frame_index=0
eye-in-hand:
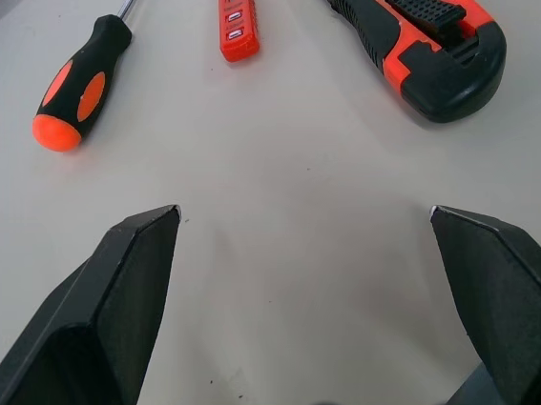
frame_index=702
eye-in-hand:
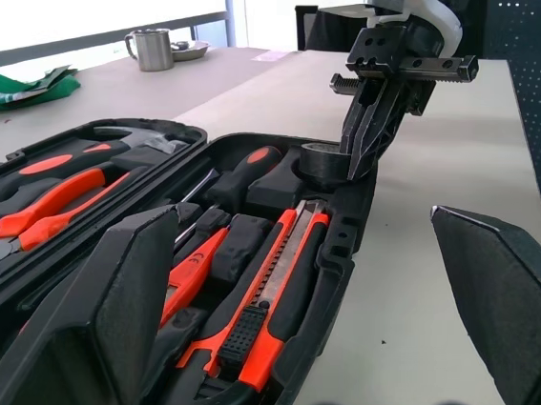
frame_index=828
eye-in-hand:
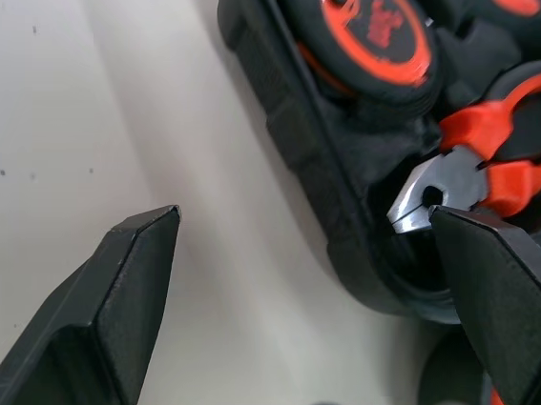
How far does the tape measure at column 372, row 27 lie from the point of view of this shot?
12.2 cm.
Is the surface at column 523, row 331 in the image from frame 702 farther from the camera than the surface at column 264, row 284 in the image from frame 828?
No.
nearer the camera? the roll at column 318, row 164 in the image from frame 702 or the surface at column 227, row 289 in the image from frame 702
The surface at column 227, row 289 in the image from frame 702.
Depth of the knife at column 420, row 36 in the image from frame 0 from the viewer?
12.4 cm.
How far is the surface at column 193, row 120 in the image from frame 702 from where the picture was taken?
46.1 cm.
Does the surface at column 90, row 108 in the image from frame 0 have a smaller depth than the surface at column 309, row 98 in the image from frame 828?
No.
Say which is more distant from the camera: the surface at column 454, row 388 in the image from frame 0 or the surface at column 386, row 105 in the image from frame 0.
The surface at column 386, row 105 in the image from frame 0.
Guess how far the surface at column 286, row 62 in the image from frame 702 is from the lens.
73.5 cm.
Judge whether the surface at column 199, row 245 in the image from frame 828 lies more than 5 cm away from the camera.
Yes.
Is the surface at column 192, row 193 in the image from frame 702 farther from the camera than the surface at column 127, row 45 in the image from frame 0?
Yes.
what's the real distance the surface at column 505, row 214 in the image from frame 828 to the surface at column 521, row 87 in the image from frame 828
5.8 cm.
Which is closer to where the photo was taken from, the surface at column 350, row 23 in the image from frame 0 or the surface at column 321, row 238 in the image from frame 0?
The surface at column 321, row 238 in the image from frame 0.
